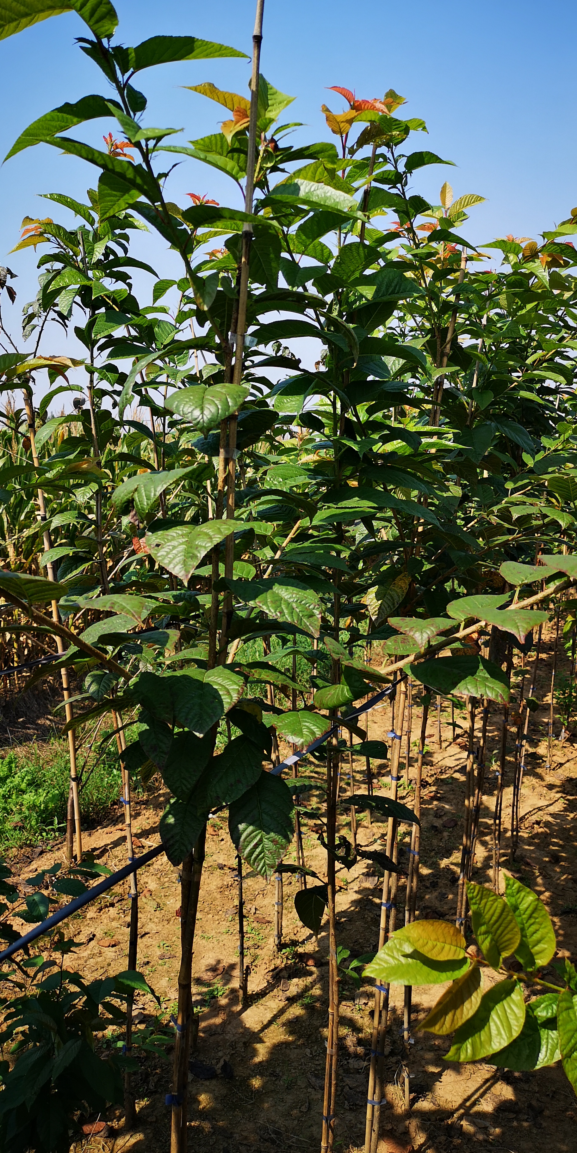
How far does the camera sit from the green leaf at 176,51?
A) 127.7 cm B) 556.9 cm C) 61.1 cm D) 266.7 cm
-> A)
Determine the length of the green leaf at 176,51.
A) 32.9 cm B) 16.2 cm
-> B)
